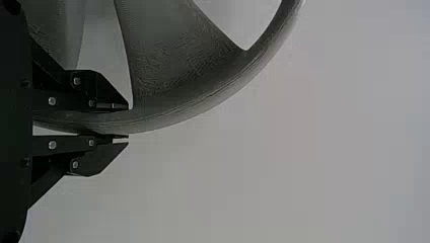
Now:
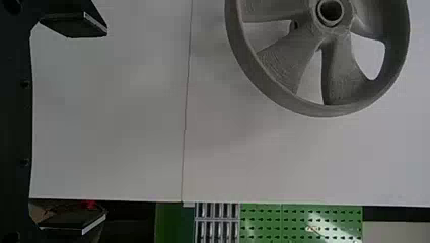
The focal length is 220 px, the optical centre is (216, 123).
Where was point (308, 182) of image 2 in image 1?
[144, 216]
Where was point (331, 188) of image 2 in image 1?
[182, 226]
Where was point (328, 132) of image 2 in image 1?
[183, 135]
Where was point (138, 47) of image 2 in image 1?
out of view
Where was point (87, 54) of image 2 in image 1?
out of view
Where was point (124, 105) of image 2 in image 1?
out of view
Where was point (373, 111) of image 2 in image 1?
[267, 103]
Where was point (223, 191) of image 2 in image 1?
out of view
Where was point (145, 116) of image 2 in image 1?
out of view
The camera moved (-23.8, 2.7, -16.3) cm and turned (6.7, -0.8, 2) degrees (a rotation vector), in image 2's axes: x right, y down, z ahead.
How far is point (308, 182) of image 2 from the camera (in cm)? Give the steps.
Match in image 1: (144, 216)
Lens distortion: small
With the camera's turn undone = (144, 216) rotated by (-6.7, 0.8, -2) degrees = (147, 250)
Shift in x = 147 - 308 = -161 px
Pixels from centre = 147 - 216 = -69 px
Depth = (focal length * move right - pixels from centre * move ahead) / shift = (220 * (-23.8) - (-69) * (-16.3)) / (-161) = (-5236 - 1124.7) / (-161) = -6360.7 / (-161) = 39.5 cm
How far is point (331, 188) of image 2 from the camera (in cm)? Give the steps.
Match in image 1: (182, 226)
Lens distortion: small
With the camera's turn undone = (182, 226) rotated by (-6.7, 0.8, -2) degrees = (187, 260)
Shift in x = 187 - 331 = -144 px
Pixels from centre = 187 - 216 = -29 px
Depth = (focal length * move right - pixels from centre * move ahead) / shift = (220 * (-23.8) - (-29) * (-16.3)) / (-144) = (-5236 - 472.7) / (-144) = -5708.7 / (-144) = 39.6 cm
